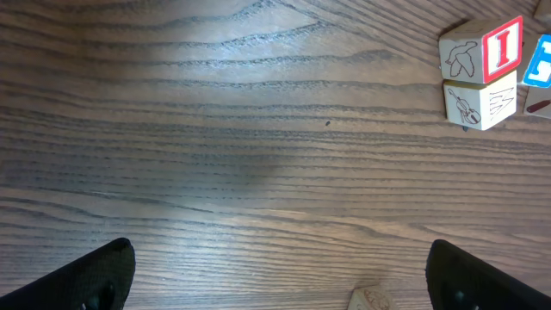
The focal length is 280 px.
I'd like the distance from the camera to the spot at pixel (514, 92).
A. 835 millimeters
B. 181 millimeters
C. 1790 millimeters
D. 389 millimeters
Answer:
B
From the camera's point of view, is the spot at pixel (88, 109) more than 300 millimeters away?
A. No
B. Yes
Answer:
A
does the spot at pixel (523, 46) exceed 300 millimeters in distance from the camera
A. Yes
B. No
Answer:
B
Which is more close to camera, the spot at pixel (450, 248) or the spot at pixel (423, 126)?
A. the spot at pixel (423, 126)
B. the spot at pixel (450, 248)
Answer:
B
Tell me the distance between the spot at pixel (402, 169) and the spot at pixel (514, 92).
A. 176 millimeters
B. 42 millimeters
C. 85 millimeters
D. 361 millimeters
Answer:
C
